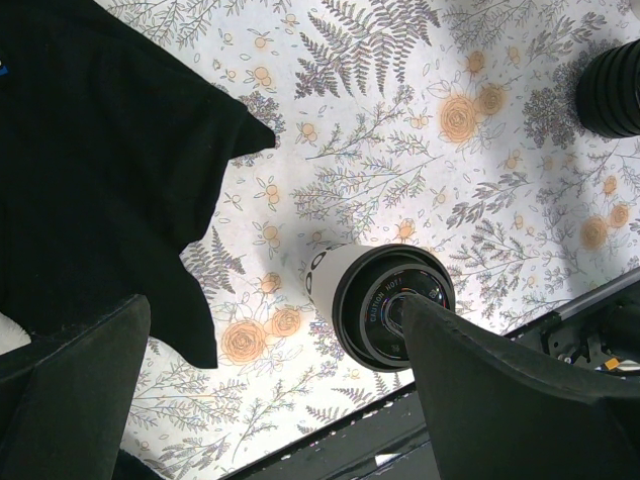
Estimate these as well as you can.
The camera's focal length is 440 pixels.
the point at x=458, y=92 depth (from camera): 425 mm
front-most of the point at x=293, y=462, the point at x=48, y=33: the point at x=48, y=33
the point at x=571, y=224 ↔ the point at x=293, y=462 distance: 388 mm
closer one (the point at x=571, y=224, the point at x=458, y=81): the point at x=458, y=81
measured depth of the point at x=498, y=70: 439 mm
